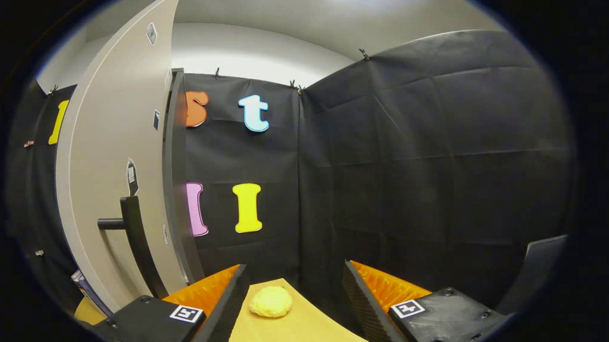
Of pixel 266,82 and pixel 172,128, the more remote from the camera is pixel 266,82.
Pixel 339,143 lies at roughly 84.2 centimetres from the camera.
Pixel 284,89 is at a depth of 109.0 centimetres.
